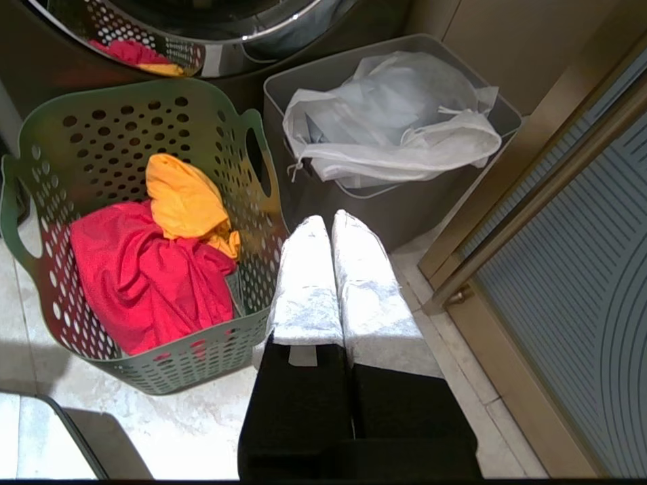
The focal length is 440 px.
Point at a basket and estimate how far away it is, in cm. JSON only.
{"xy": [93, 133], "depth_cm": 63.2}
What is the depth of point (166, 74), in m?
0.61
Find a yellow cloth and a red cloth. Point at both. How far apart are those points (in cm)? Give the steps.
Yellow cloth: at (190, 216), depth ≈ 68.5 cm
Red cloth: at (157, 294), depth ≈ 62.9 cm
Difference in the image plane ≈ 12.0 cm
Depth difference = 68.5 - 62.9 = 5.6 cm
Straight-line distance = sqrt(difference in the image plane^2 + depth difference^2) = sqrt(12.0^2 + 5.6^2) = 13.2 cm
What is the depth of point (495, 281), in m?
0.70
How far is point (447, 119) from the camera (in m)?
0.65
